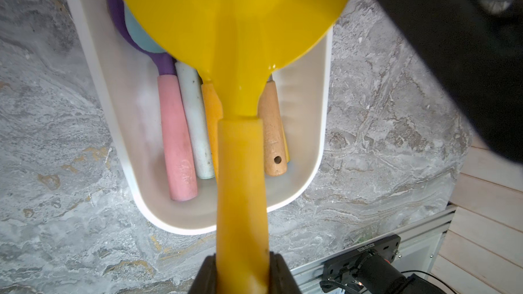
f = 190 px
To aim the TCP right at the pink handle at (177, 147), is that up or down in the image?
Up.
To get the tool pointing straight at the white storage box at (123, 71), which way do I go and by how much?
9.4 cm left; 7.3 cm up.
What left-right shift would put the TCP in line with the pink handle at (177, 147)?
5.5 cm left.
